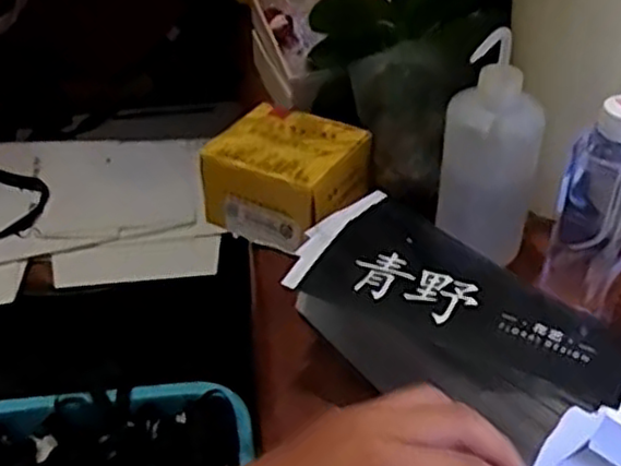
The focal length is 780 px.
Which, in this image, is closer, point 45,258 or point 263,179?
point 263,179

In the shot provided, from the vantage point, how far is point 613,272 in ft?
1.798

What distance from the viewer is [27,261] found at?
39.69 inches

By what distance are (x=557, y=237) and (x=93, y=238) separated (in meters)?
0.673

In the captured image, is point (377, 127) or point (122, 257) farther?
point (122, 257)

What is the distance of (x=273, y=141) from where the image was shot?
2.187ft

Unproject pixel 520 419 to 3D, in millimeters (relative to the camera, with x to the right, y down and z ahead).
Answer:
(116, 103, 432)

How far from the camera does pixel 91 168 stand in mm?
1141

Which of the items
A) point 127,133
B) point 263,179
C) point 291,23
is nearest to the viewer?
point 263,179

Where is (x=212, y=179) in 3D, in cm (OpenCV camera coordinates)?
(-8.3, -4.5, 65.8)

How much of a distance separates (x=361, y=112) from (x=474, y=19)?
12.4 cm

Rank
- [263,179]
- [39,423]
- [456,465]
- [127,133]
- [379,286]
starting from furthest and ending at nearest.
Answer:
[127,133] → [39,423] → [263,179] → [379,286] → [456,465]

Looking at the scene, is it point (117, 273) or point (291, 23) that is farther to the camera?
point (117, 273)

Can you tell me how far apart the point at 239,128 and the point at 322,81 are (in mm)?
115

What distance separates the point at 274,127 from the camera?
685mm

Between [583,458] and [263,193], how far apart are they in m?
0.316

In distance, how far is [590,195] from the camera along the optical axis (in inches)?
20.51

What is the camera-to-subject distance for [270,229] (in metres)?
0.657

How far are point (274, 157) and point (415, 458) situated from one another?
34.0 centimetres

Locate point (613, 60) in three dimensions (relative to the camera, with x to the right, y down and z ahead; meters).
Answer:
(0.233, -0.133, 0.597)

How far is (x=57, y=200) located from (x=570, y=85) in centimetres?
73.4

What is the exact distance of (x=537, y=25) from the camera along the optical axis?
0.613m

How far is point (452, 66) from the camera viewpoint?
64.5cm
